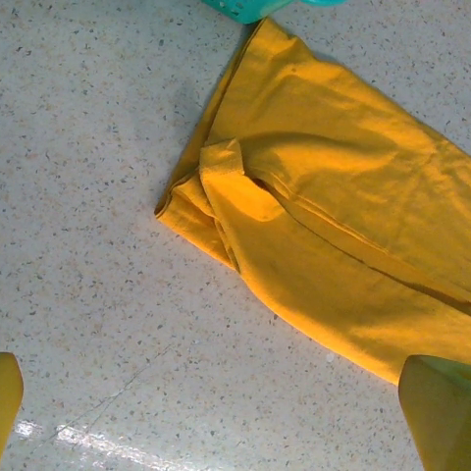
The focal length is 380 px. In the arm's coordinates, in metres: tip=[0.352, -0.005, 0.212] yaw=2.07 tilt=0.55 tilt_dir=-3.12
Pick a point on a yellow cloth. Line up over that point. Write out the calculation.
Yellow cloth: pixel (356, 221)
Going straight down, the gripper lands at: (137, 284)
Error right in the picture ≈ 0.184 m
Error up in the picture ≈ 0.050 m
Picture right, in the arm's axes = (cos(yaw), sin(yaw)) = (cos(2.07), sin(2.07)) = (-0.479, 0.878)
Picture up, in the arm's axes = (-sin(yaw), cos(yaw)) = (-0.878, -0.479)
Move = error right × picture right + error up × picture up = 0.184 × (-0.479, 0.878) + 0.050 × (-0.878, -0.479) = (-0.132, 0.138) m
New position = tip + move = (0.352, -0.005) + (-0.132, 0.138) = (0.220, 0.133) m
Distance to move = √((-0.132)² + 0.138²) = 0.191 m
Lined up before moving (within 0.02 m)? 0.191 ≥ 0.02, so no
